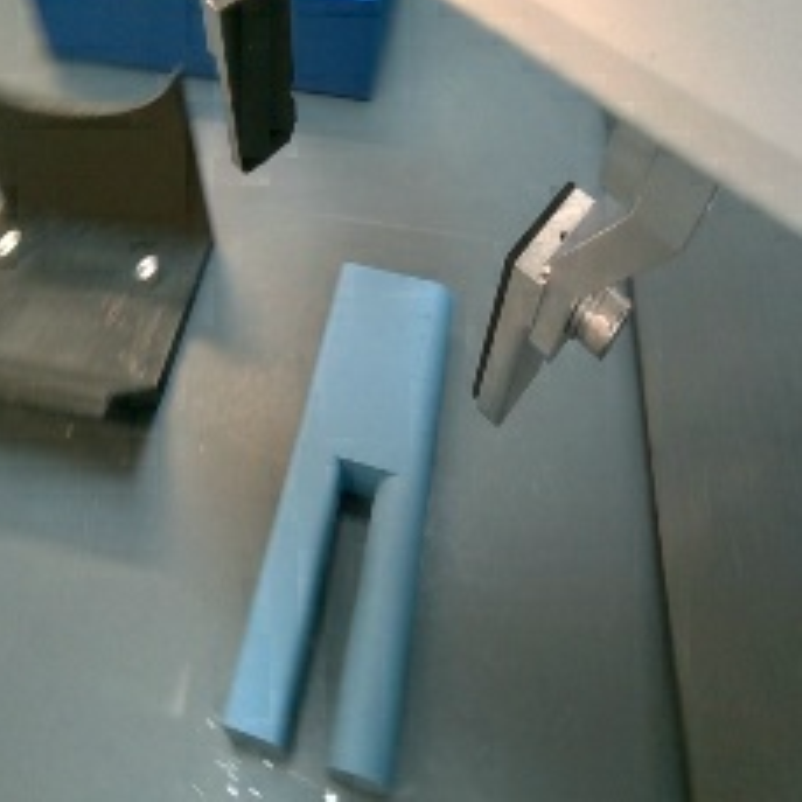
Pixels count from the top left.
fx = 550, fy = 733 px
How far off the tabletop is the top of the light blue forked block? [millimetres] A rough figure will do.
20 millimetres.

